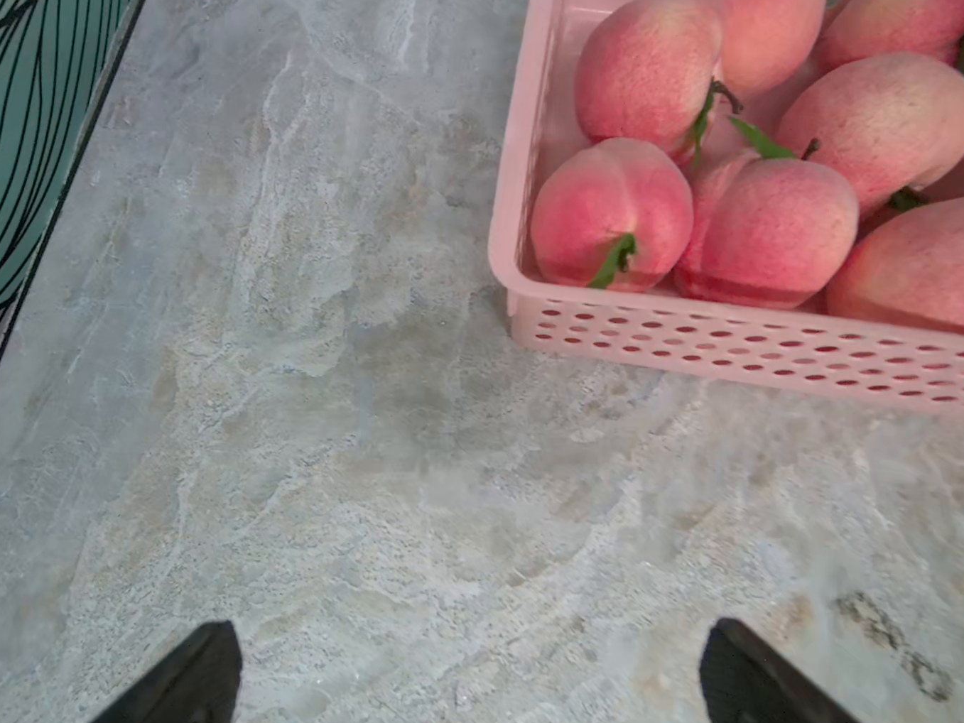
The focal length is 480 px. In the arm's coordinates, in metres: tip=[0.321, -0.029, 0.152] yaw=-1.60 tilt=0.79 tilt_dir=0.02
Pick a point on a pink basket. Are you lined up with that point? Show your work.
Pink basket: pixel (580, 319)
Where the gripper would land, going straight down: (480, 580)
Offset right in the picture ≈ 0.048 m
Offset up in the picture ≈ 0.106 m
Picture right, in the arm's axes = (cos(yaw), sin(yaw)) = (cos(-1.60), sin(-1.60)) = (-0.029, -1.000)
Picture up, in the arm's axes = (-sin(yaw), cos(yaw)) = (1.000, -0.029)
Move = offset right · picture right + offset up · picture up = 0.048 · (-0.029, -1.000) + 0.106 · (1.000, -0.029) = (0.105, -0.051) m
Goal = tip + move = (0.321, -0.029) + (0.105, -0.051) = (0.426, -0.080) m
Length of the move = √(0.105² + (-0.051)²) = 0.117 m
Lined up (within 0.02 m)? 0.117 ≥ 0.02, so no
